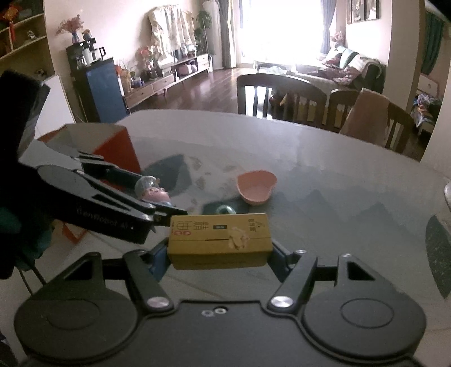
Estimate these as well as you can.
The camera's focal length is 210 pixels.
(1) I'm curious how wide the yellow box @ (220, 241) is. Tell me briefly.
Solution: It's about 3 centimetres across.
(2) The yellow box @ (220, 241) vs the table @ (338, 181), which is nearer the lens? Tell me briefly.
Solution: The yellow box is in front.
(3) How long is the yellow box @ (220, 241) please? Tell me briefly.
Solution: About 6 centimetres.
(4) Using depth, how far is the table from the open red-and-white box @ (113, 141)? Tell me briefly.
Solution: Straight line: 42 centimetres.
